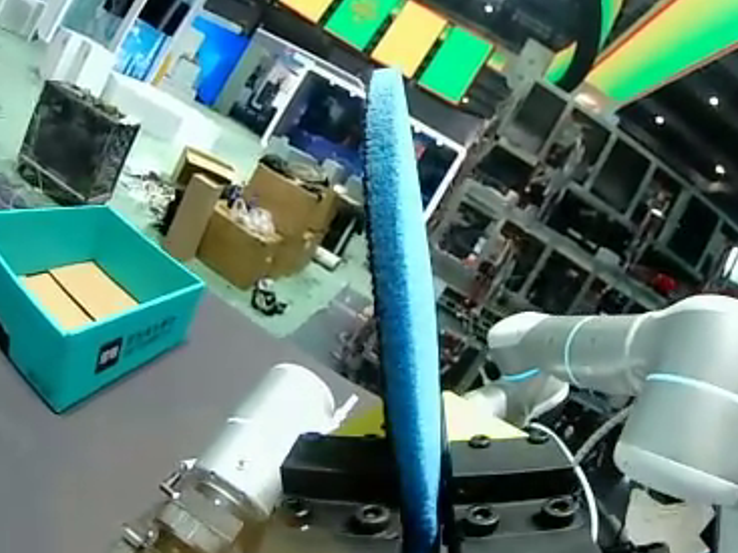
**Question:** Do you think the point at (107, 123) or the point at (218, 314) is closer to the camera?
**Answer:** point at (218, 314)

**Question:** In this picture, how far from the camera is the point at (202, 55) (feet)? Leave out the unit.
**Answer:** 21.2

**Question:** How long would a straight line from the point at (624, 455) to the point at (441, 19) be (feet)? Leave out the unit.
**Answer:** 25.5

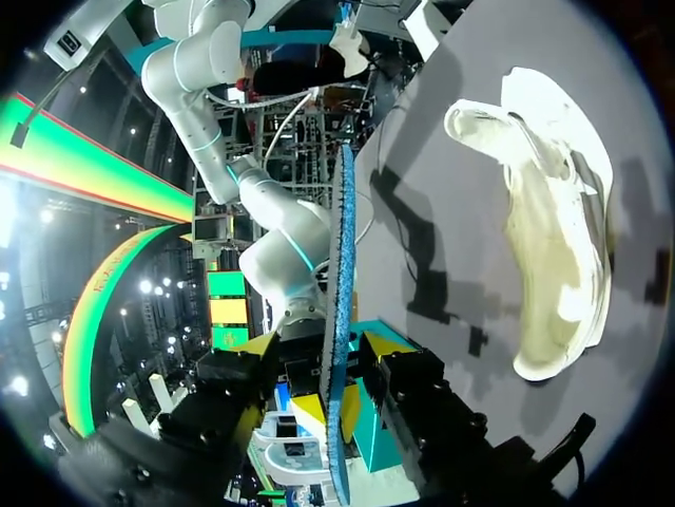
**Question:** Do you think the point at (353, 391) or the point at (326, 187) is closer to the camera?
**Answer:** point at (353, 391)

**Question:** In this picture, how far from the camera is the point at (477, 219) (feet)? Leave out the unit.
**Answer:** 0.9

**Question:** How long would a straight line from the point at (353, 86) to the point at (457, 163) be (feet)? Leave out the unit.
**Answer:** 11.4

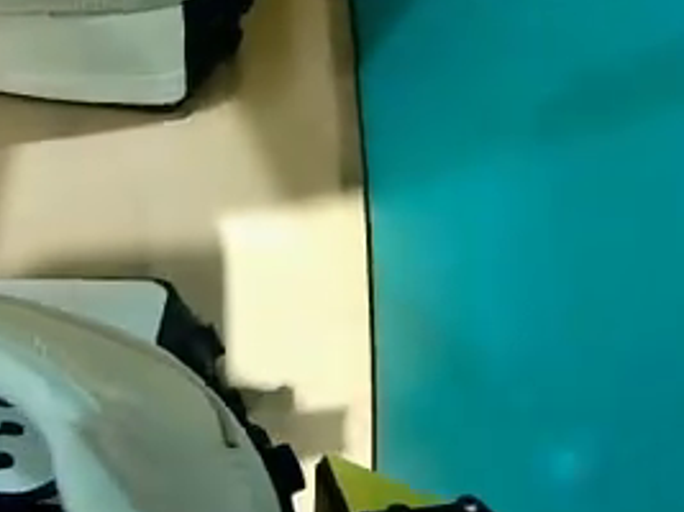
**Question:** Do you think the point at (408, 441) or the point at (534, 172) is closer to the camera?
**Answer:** point at (534, 172)

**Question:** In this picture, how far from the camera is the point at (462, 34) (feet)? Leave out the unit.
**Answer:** 0.4

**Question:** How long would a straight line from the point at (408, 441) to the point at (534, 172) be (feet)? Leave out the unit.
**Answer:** 0.3

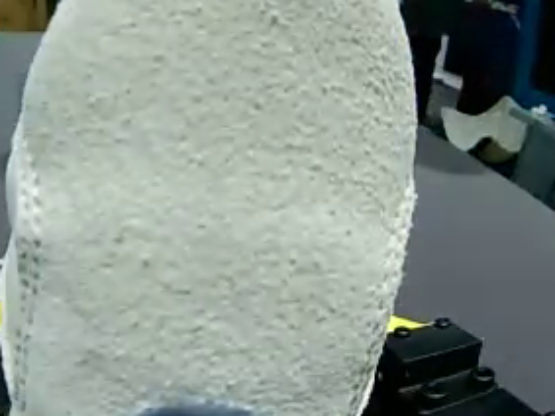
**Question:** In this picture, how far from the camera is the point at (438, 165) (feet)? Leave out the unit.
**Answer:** 1.2

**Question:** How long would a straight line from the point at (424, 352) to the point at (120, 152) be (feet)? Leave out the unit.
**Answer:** 0.2

